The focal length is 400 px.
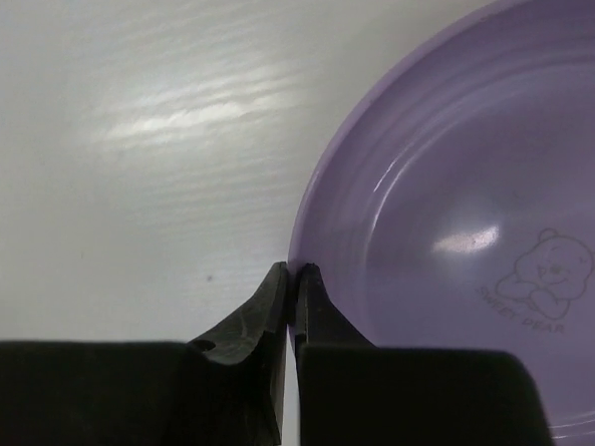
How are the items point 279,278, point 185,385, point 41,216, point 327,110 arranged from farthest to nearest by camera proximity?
point 41,216 > point 327,110 > point 279,278 > point 185,385

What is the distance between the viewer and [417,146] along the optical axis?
138 mm

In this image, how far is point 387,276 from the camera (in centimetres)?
15.4

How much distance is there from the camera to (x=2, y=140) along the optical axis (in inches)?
6.61

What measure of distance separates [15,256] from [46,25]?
0.104 metres

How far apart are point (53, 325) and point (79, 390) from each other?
199 mm

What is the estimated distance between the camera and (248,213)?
16.3cm

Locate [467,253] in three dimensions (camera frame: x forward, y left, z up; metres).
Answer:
(0.145, -0.064, -0.011)

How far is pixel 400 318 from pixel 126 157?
12.9cm

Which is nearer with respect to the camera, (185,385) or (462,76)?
(185,385)

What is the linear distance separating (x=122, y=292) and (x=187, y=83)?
100 mm

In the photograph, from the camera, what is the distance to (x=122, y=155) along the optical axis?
0.532 ft

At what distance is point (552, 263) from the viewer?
0.460 feet

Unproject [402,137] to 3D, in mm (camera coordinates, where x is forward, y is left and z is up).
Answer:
(138, -37, 30)

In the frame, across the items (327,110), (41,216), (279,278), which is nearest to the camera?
(279,278)

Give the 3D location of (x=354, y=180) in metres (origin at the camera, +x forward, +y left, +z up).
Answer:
(0.145, -0.021, 0.016)

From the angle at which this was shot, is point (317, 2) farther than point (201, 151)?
No

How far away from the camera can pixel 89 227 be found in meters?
0.176

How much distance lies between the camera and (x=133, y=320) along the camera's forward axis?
0.190 metres

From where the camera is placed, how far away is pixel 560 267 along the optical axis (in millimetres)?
140

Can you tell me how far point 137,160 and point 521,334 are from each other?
168 millimetres

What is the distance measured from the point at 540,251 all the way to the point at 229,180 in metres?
0.121
